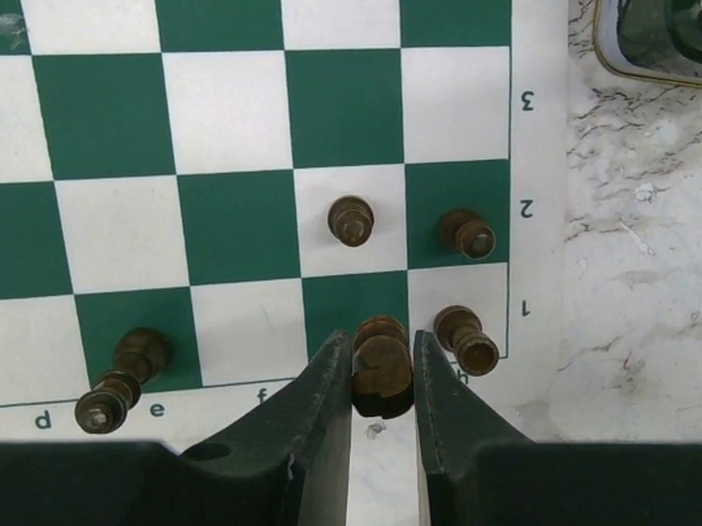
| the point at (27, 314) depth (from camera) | 194 mm |
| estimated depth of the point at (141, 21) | 176 mm |
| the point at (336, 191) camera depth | 191 mm |
